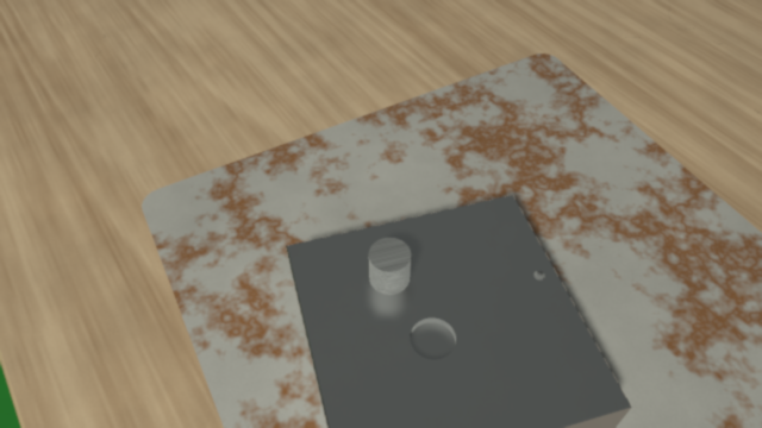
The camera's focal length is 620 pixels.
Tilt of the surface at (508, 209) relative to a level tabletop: 0°
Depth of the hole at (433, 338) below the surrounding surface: 0.004 m
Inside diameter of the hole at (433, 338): 0.020 m
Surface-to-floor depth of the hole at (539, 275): 0.004 m
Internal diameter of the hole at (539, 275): 0.005 m
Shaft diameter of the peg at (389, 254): 0.019 m
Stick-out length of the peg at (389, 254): 0.018 m
